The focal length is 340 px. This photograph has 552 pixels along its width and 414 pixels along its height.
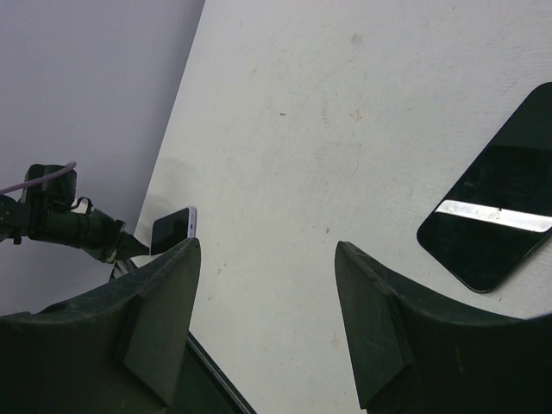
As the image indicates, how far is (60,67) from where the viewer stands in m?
0.656

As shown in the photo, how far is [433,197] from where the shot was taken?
0.281m

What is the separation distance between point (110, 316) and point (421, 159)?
11.29 inches

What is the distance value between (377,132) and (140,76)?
0.612 metres

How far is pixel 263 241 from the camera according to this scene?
0.429 metres

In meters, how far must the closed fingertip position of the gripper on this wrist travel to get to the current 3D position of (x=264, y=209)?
0.293

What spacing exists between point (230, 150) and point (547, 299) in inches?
16.84

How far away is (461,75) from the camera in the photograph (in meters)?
0.285

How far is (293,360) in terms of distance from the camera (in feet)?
1.159

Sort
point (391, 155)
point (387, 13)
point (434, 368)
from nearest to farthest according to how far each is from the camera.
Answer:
point (434, 368)
point (391, 155)
point (387, 13)

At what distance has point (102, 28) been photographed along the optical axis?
0.684 m

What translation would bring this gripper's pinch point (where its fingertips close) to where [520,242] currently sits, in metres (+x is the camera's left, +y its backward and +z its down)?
(-0.169, -0.077, 0.006)

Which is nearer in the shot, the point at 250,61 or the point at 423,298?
the point at 423,298

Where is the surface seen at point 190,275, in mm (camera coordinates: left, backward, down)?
(33, -134, 28)

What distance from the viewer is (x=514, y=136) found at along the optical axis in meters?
0.241

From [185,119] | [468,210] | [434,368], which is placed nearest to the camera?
[434,368]

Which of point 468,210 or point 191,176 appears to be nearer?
point 468,210

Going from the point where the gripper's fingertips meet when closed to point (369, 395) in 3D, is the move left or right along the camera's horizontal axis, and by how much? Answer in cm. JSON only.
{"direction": "right", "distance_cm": 3.1}

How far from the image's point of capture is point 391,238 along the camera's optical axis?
302 mm

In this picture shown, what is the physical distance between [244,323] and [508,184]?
0.319 metres

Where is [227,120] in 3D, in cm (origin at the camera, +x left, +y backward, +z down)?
(7.7, -56.1, -14.1)

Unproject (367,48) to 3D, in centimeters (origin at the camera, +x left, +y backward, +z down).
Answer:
(-10.2, -36.9, -17.2)

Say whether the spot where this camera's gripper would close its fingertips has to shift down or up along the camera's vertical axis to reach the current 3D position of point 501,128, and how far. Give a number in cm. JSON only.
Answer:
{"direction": "up", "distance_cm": 7.7}

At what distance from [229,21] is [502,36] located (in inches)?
19.75

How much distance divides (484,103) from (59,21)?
0.736m

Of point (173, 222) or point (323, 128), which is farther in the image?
point (173, 222)

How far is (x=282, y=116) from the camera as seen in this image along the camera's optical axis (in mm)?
454
